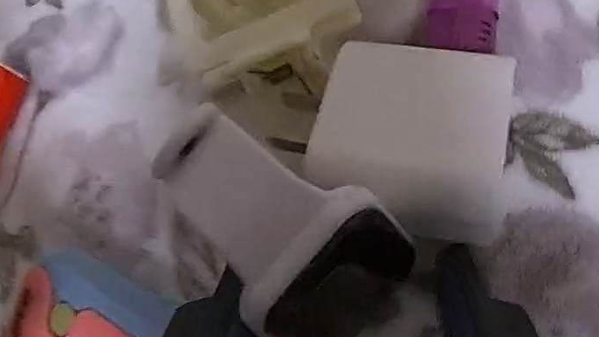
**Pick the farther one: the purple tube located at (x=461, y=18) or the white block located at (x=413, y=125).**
Looks like the purple tube.

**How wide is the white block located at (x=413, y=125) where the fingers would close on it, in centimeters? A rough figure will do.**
Roughly 4 centimeters.

